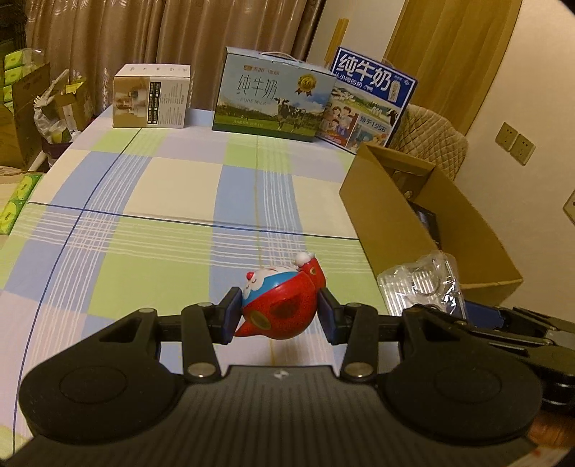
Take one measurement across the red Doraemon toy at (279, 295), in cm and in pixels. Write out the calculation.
True span ≈ 4.0 cm
Endpoints: (243, 289), (316, 302)
Span in the image = √((316 − 243)² + (302 − 289)²) = 74 px
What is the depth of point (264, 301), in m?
0.133
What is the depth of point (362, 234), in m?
0.456
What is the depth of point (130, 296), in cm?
27.4
